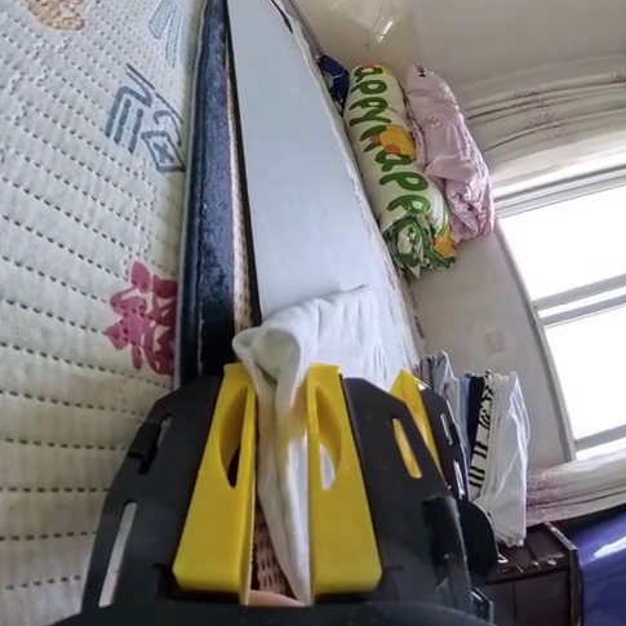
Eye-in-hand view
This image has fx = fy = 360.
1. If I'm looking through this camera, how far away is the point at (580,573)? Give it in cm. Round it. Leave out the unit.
97
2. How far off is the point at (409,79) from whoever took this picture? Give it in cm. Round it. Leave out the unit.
244
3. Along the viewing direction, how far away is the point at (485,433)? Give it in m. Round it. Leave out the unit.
1.22
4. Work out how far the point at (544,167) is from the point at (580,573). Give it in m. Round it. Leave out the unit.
2.84
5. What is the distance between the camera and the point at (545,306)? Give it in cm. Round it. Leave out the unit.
256
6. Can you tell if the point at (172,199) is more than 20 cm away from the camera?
yes
